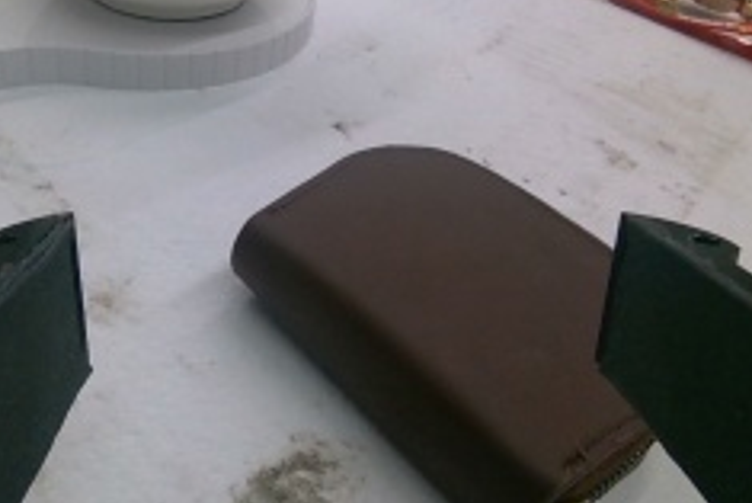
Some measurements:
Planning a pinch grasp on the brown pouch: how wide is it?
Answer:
10.8 cm
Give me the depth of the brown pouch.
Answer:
17.8 cm
